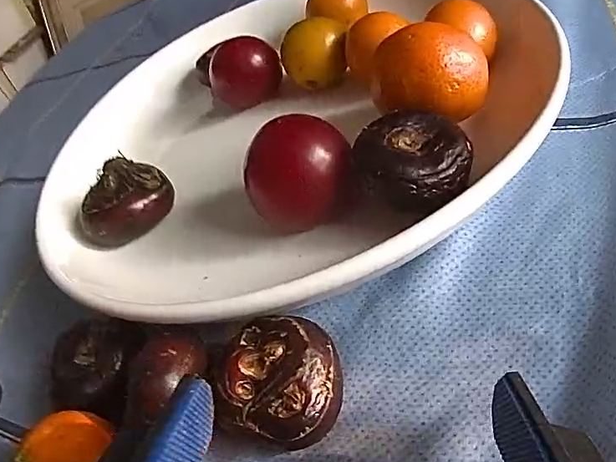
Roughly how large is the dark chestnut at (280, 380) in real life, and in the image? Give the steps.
Physical size ≈ 3.7 cm
Edges: (259, 437), (303, 318)
Size in the image = √((303 − 259)² + (437 − 318)²) = 127 px
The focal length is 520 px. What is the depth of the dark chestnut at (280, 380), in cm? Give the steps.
Depth = focal length × physical size / size in the image = 520 × 3.7 / 127 = 15.1 cm
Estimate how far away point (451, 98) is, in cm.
17.8
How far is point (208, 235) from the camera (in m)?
0.21
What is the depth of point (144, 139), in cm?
28.2
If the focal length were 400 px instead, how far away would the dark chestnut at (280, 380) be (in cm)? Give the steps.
Depth = focal length × physical size / size in the image = 400 × 3.7 / 127 = 11.7 cm
